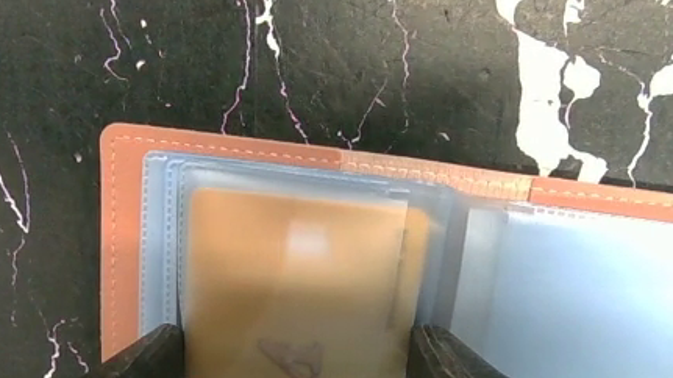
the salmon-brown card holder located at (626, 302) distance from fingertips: 2.9 inches
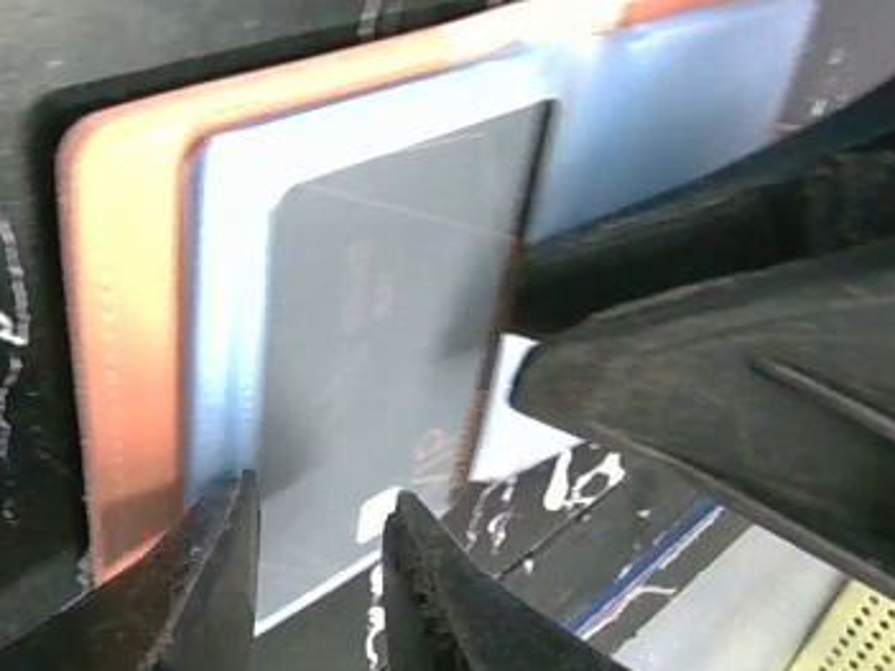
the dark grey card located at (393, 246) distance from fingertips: 1.6 inches
